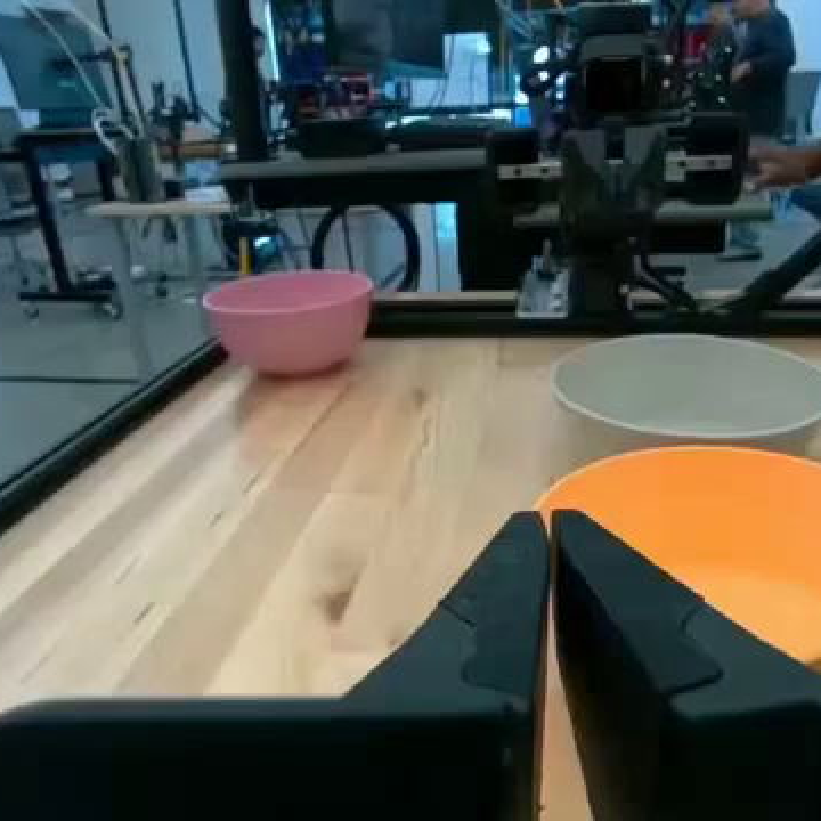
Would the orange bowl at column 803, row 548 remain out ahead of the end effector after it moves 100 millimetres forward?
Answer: yes
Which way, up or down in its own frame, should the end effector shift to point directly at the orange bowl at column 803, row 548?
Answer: Go down.
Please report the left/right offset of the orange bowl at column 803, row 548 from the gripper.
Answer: Best guess: 14.0 centimetres right.
